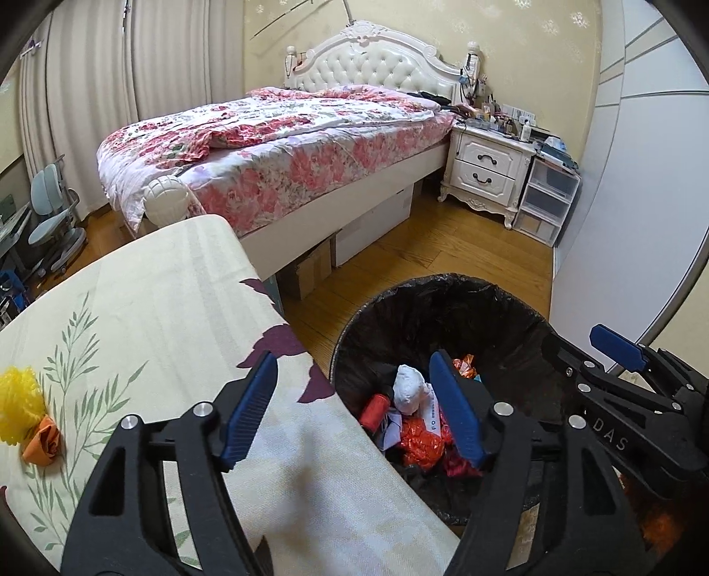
From the lens, the black liner at x=443, y=293 is about 315mm away.
Looking through the camera, the white nightstand at x=488, y=169 is about 1400mm away.
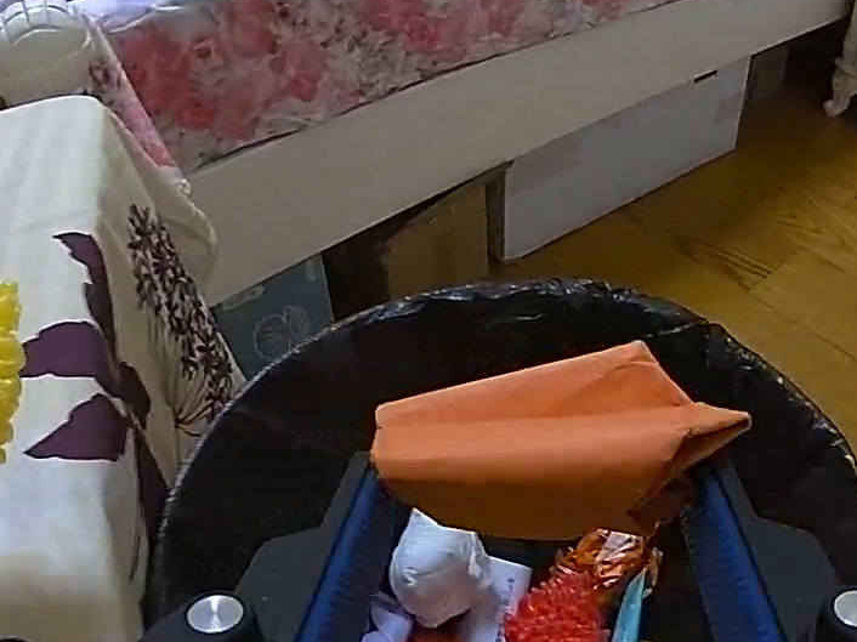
From the lens, the folded orange paper at x=537, y=439 is about 109mm away.
Looking through the camera, the black-lined trash bin at x=840, y=464 is about 272mm away.
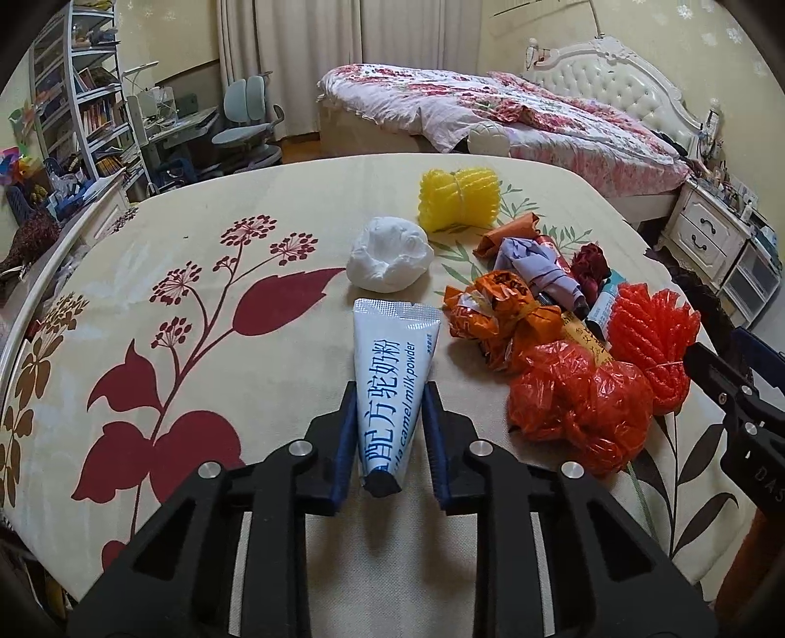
From the lens, the white crumpled wad at x=390, y=253 is about 174mm away.
Looking through the camera, the red plastic bag at x=574, y=398 is about 110mm away.
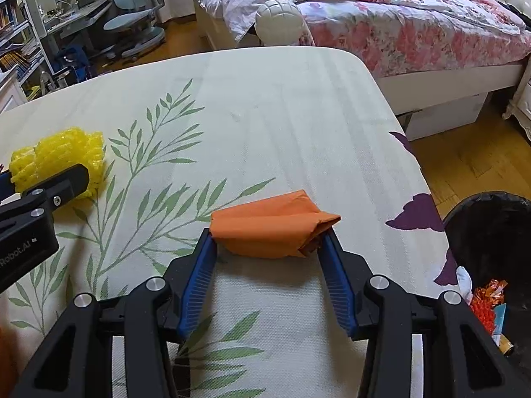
From the lens, the folded orange paper at x=271, y=226 is about 106mm away.
